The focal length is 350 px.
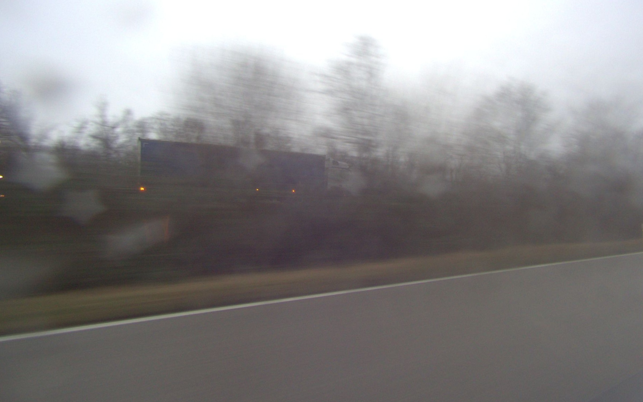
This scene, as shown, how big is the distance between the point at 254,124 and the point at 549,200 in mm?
15371

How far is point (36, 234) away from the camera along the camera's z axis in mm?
6680

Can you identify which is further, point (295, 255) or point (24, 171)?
point (295, 255)

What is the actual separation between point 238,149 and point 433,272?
7681mm

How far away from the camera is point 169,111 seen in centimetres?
1199

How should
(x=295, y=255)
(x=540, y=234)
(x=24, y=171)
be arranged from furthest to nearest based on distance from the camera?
(x=540, y=234) > (x=295, y=255) > (x=24, y=171)

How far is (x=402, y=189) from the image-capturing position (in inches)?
495

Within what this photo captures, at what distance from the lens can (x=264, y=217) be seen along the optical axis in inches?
369

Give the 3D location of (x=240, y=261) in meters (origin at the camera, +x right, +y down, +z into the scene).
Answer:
(-2.44, 1.75, 10.51)

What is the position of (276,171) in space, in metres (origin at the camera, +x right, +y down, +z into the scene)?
(-1.36, -0.86, 10.49)

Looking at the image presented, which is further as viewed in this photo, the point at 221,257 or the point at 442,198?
the point at 442,198

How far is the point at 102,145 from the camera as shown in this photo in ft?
69.7

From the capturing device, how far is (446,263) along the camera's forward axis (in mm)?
8129

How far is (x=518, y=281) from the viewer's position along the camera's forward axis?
22.0 ft

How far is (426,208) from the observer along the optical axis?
12987 millimetres

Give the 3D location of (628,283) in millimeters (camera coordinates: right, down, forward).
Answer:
(5962, 1541, 6626)

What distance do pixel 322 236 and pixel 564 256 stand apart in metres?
7.05

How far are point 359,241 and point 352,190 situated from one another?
7.43ft

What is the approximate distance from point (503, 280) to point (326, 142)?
7.81 m

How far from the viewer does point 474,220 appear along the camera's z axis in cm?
1331

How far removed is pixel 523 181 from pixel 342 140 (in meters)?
11.0

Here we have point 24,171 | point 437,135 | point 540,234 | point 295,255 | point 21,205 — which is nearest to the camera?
point 21,205

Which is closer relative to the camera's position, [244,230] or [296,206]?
[244,230]
